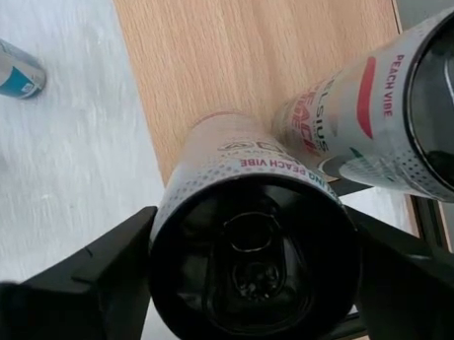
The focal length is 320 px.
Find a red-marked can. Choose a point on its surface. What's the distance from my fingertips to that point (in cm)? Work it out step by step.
Where the fingertips would meet: pixel (247, 225), depth: about 10.9 cm
Red-marked can: pixel (255, 275), depth: about 8.7 cm
Ahead = object depth - fingertip depth = 8.7 - 10.9 = -2.2 cm
Right of the fingertips: about 0.0 cm
Down from the fingertips: about 1.0 cm
Straight-line distance = sqrt(ahead^2 + right^2 + down^2) = sqrt((-2.2)^2 + 0.0^2 + 1.0^2) = 2.4 cm
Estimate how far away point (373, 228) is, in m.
0.09
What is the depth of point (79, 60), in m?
0.37
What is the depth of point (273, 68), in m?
0.23
